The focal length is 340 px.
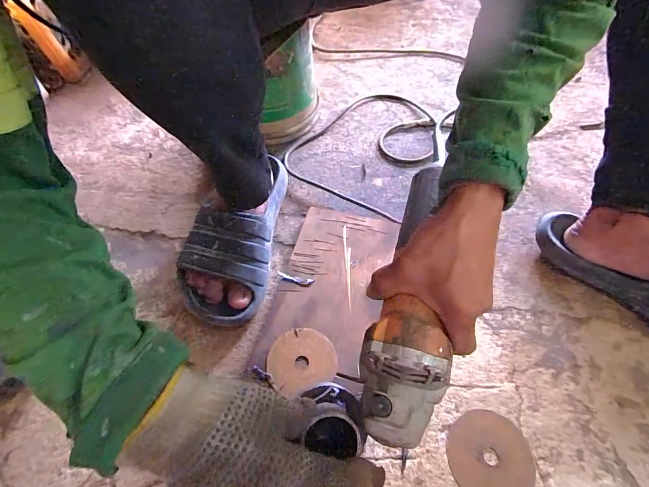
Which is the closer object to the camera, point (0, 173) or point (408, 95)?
point (0, 173)

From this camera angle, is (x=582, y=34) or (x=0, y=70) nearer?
(x=0, y=70)

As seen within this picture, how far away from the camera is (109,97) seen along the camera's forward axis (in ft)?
2.217

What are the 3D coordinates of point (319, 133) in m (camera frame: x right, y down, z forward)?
(-0.009, -0.204, 0.633)

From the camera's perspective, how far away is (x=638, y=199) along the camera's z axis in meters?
0.394

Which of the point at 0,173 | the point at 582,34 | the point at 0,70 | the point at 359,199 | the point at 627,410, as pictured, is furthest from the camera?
the point at 359,199

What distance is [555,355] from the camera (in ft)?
1.368

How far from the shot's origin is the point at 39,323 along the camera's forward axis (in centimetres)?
19.9

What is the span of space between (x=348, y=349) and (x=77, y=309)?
0.274m

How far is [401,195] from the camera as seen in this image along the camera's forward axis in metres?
0.547

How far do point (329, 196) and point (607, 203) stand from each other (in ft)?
1.184

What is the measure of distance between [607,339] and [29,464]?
684 millimetres

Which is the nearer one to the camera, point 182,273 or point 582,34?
point 582,34

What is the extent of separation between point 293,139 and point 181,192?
0.212m

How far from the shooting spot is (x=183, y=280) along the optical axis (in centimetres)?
44.4

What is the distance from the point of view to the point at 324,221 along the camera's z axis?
0.503 m

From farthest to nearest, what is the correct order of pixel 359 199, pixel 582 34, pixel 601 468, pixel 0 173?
pixel 359 199 → pixel 601 468 → pixel 582 34 → pixel 0 173

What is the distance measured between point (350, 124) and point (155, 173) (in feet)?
1.163

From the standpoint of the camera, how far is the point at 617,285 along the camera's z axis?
428 mm

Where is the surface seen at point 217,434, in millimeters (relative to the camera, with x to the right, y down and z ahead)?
(-66, 118, 211)

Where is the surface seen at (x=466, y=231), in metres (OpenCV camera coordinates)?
(0.110, -0.009, 0.265)

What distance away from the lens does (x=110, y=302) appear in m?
0.228

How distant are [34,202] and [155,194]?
35.5cm
